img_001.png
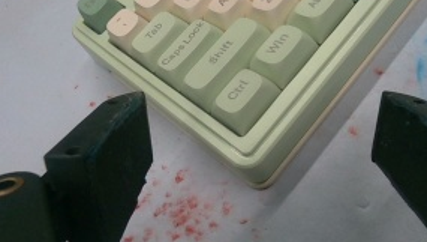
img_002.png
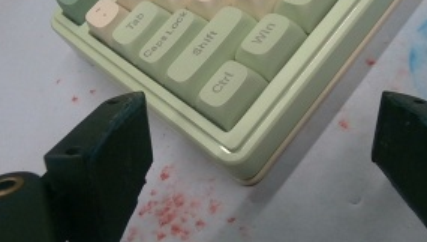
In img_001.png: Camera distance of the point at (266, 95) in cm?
11.7

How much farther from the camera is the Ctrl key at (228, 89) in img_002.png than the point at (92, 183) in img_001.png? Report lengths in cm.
3.8

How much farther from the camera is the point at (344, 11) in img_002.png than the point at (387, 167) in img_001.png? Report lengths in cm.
2.4

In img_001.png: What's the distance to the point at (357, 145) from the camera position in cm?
11.9

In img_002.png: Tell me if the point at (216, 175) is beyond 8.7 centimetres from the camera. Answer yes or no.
Yes

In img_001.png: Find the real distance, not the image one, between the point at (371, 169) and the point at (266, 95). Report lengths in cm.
4.7

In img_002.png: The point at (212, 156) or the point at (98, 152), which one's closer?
point at (98, 152)

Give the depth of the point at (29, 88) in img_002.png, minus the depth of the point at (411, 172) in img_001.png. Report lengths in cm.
13.3

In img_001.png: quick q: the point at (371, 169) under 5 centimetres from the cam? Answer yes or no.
No

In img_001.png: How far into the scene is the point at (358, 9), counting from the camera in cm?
12.2

